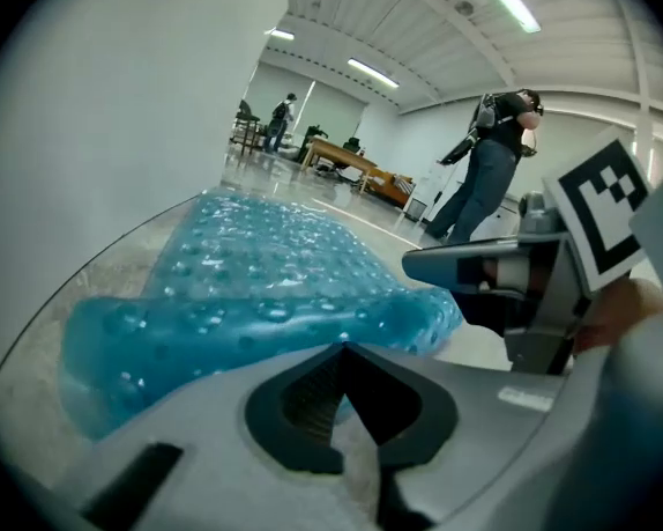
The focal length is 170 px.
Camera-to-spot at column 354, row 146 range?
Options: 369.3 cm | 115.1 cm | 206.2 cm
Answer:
369.3 cm
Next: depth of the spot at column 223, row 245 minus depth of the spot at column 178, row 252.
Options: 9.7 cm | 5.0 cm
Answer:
5.0 cm
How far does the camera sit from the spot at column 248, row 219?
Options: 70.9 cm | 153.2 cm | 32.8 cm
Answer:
32.8 cm
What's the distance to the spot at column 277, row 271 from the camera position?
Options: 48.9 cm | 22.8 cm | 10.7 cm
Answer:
22.8 cm
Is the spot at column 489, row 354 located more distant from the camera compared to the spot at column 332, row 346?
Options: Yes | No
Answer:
Yes
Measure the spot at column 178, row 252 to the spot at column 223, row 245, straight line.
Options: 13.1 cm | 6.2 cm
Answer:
6.2 cm
